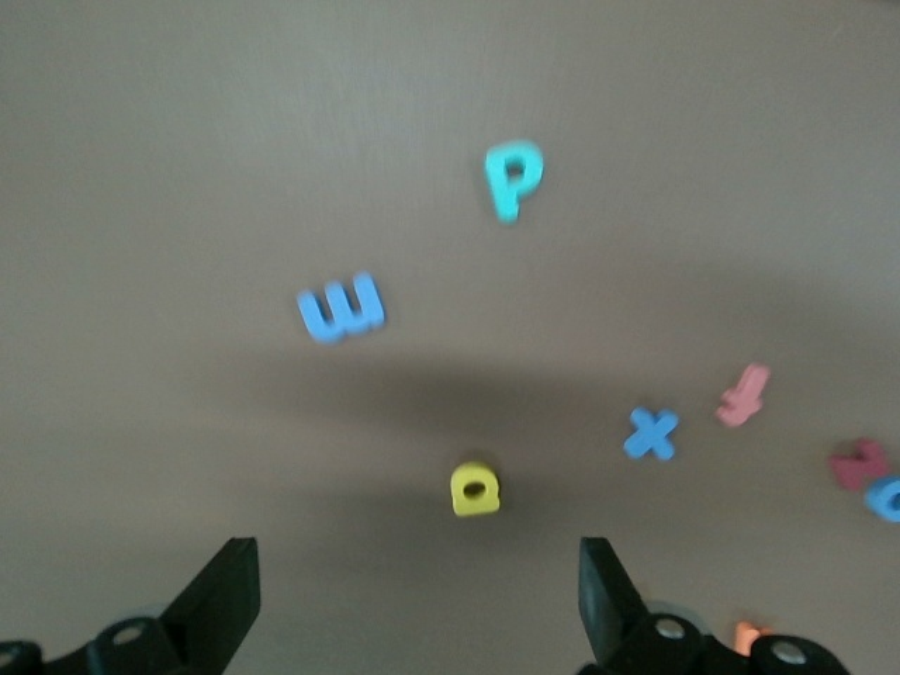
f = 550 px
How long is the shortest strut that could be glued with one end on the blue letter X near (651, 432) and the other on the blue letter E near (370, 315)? about 133 millimeters
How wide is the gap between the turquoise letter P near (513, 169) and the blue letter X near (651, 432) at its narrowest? about 113 millimeters
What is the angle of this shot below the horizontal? about 79°
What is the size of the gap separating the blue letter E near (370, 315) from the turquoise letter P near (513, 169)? about 64 millimeters
